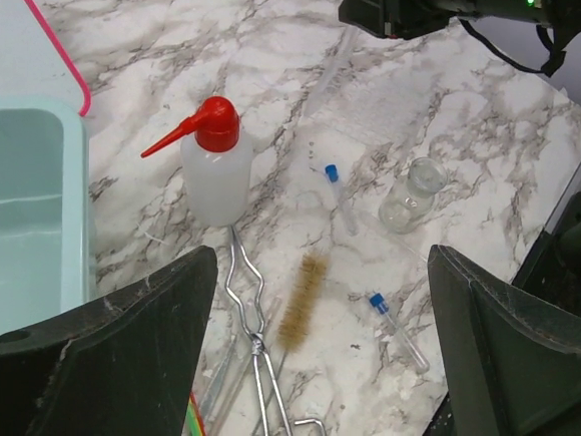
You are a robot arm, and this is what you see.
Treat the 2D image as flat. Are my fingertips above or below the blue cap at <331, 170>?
Below.
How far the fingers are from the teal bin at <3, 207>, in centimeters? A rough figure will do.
About 34cm.
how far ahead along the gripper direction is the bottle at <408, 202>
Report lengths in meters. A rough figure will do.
About 0.19m.
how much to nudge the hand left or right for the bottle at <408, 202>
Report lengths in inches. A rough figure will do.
Right: 3in.
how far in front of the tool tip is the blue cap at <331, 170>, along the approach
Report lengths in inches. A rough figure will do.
About 10in.
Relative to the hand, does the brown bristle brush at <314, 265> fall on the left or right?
Left.
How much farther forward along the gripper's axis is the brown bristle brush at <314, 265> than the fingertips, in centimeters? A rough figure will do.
About 14cm.
